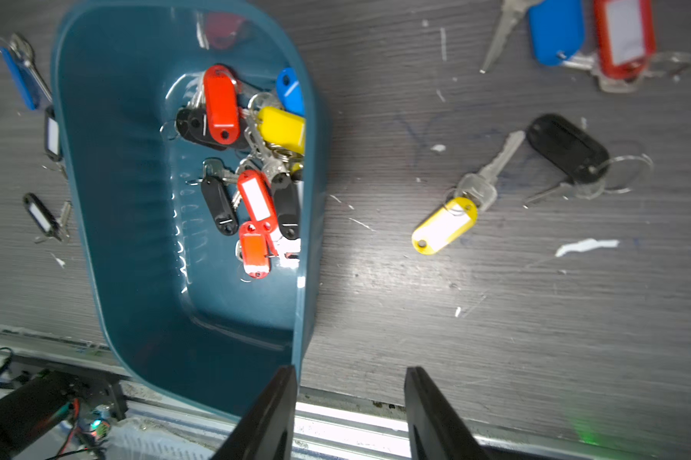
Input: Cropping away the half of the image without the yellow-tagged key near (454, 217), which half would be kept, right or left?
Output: Right.
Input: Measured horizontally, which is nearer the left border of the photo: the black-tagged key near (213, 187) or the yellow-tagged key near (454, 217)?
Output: The black-tagged key.
